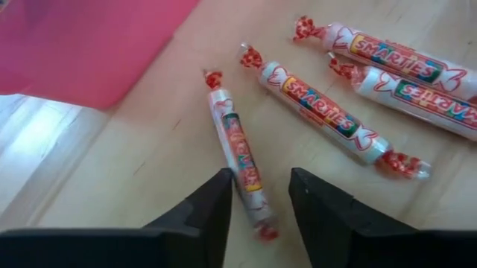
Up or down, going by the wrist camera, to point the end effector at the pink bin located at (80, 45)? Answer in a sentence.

The gripper, to aim squarely at the pink bin located at (80, 45), must move in the image up.

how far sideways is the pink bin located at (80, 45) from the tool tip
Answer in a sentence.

The left/right displacement of the pink bin located at (80, 45) relative to the tool tip is 7.6 cm left.

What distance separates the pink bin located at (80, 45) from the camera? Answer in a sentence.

Looking through the camera, the pink bin located at (80, 45) is about 9.8 cm away.

